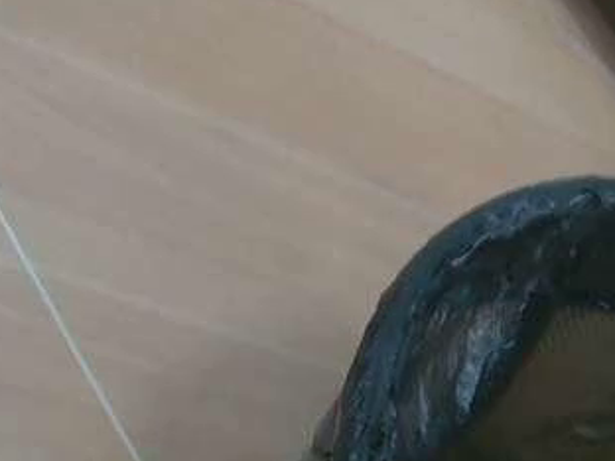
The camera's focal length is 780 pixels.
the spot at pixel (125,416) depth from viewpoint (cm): 41.1
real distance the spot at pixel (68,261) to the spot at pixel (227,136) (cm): 13.9
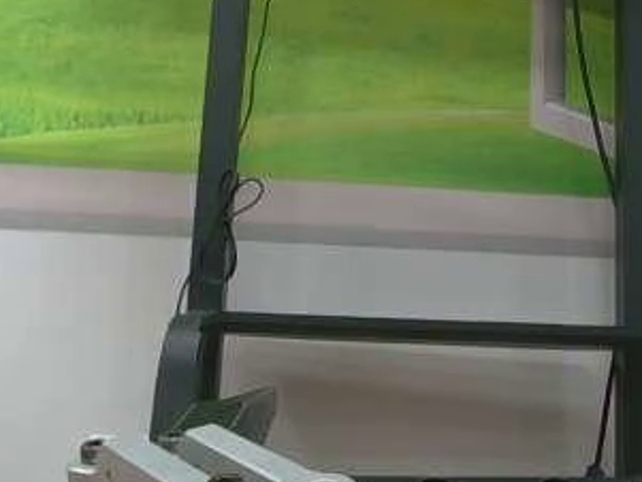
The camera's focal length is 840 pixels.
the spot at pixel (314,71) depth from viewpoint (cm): 115.3
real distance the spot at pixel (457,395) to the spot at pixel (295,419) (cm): 21.4
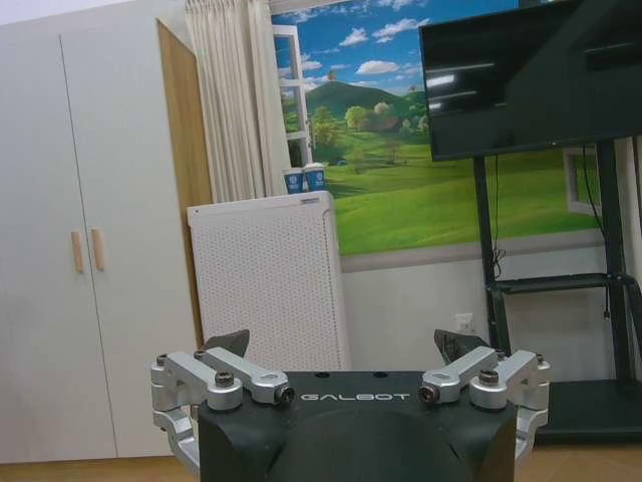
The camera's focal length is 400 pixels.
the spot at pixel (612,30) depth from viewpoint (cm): 150.5
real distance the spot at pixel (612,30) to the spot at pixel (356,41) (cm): 103.1
